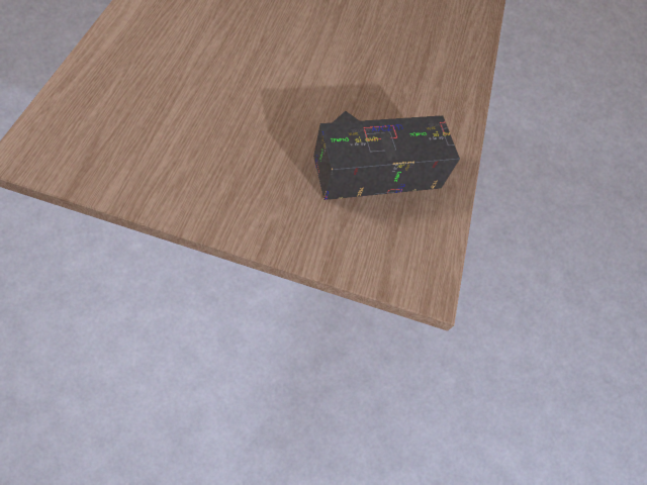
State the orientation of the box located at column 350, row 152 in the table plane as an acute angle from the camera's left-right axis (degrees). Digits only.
12
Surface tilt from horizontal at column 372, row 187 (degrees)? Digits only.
90
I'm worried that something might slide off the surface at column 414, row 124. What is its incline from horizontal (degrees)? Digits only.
0
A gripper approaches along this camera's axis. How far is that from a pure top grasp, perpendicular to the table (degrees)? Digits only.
28
